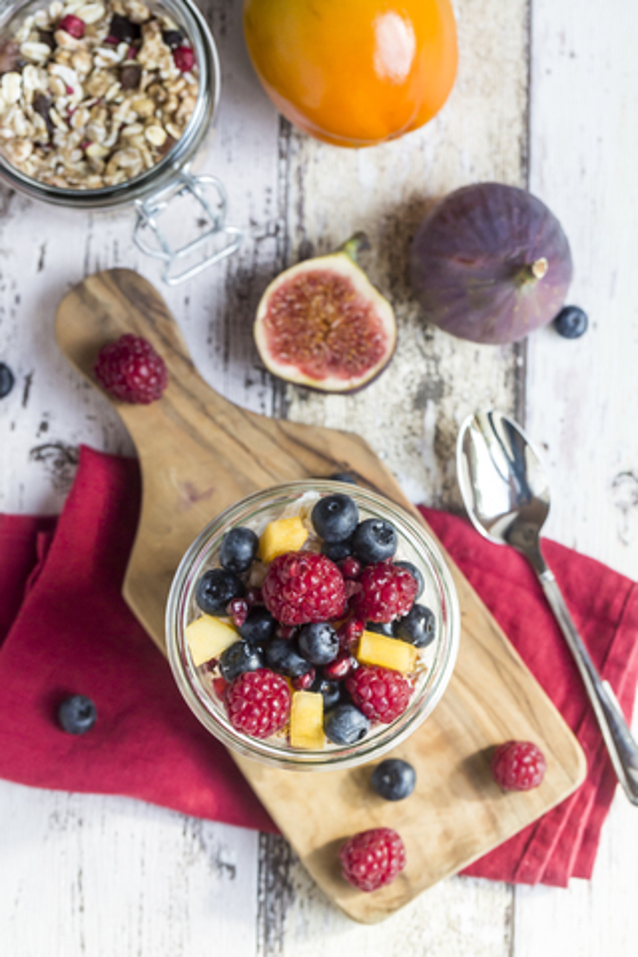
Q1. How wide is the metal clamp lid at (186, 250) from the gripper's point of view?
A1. approximately 3 centimetres

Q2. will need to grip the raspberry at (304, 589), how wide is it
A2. approximately 2 centimetres

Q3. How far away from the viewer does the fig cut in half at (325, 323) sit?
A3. approximately 44 centimetres

